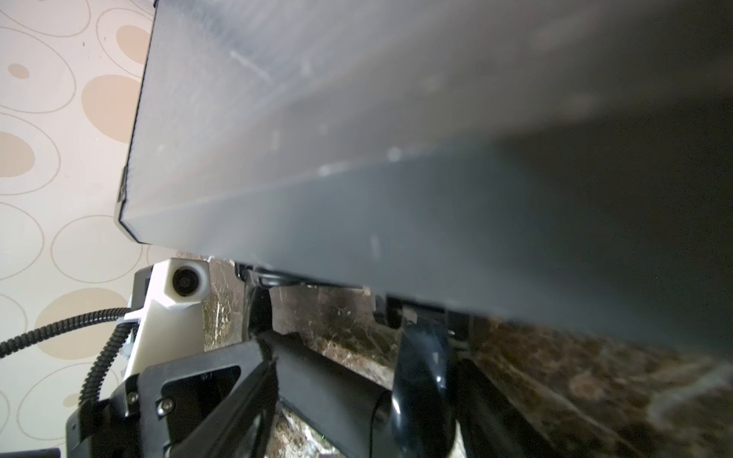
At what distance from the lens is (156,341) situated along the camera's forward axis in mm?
177

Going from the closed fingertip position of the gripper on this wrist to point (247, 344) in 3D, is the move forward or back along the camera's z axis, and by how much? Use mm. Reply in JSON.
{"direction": "forward", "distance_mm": 43}

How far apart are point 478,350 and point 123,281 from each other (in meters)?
0.580

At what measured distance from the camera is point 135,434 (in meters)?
0.134

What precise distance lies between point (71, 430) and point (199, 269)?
101 mm

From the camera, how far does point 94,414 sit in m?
0.131

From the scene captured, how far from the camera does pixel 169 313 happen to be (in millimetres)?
187

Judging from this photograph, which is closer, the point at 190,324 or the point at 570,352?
the point at 570,352

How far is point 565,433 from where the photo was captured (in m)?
0.085

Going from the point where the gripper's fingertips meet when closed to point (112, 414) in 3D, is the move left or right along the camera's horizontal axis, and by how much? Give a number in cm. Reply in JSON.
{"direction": "left", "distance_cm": 13.3}

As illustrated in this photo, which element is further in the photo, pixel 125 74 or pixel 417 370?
pixel 125 74

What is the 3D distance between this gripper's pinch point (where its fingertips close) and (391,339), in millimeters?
42

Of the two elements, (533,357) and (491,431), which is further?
(533,357)

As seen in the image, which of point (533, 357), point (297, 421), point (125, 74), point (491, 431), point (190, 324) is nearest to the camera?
point (491, 431)

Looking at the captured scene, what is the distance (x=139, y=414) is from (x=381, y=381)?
0.430 ft

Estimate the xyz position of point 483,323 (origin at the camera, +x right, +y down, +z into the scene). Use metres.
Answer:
(0.049, 0.037, 0.106)

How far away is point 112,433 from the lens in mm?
128

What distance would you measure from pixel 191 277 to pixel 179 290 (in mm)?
12

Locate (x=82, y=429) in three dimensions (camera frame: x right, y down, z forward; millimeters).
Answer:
(-139, 93, 126)

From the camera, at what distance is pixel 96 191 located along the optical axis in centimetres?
42.0

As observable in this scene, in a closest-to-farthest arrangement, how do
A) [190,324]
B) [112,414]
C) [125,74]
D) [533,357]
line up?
[533,357] < [112,414] < [190,324] < [125,74]

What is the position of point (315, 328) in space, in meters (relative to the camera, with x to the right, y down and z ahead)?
(-0.033, 0.065, 0.177)

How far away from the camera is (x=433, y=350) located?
7.9 centimetres

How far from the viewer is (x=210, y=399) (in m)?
0.151

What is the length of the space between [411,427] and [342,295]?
3.59 inches

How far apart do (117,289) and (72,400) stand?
16.6 cm

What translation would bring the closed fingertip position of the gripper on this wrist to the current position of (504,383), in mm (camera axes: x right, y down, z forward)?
(53, 5, 3)
